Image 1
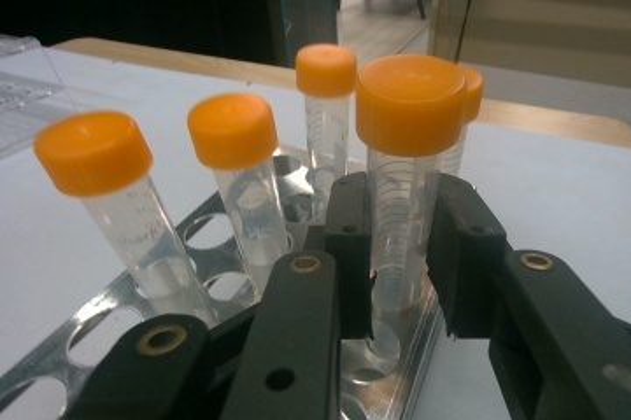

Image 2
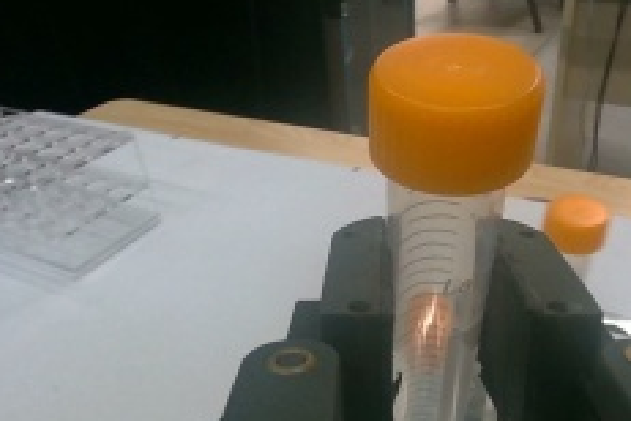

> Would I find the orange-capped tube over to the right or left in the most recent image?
Right.
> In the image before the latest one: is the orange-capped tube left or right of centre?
Left.
